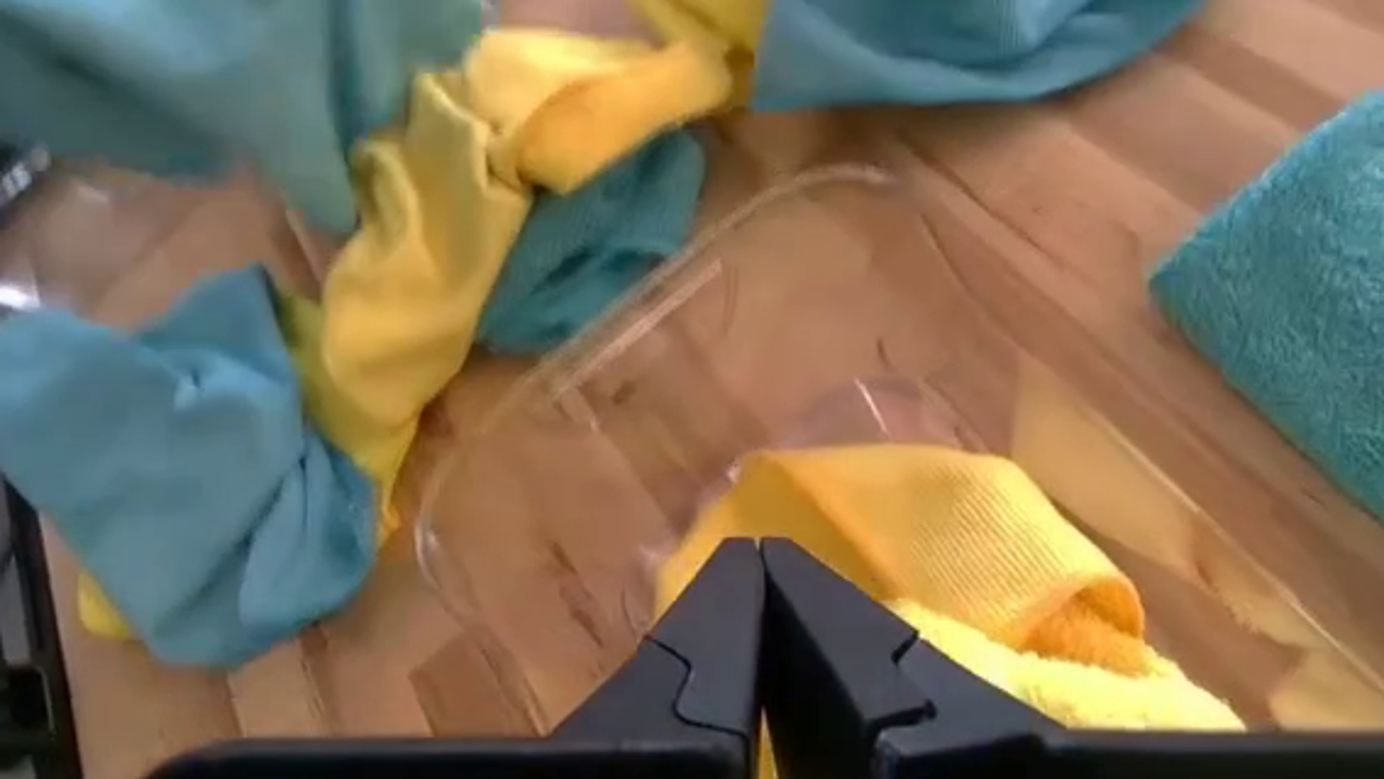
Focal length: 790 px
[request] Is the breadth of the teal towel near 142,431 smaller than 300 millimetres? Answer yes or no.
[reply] yes
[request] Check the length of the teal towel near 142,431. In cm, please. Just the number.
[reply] 17.9
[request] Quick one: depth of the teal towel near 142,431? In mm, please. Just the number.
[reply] 376
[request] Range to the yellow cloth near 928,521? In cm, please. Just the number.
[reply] 24.6
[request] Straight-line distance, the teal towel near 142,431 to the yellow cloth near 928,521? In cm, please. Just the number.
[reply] 36.2
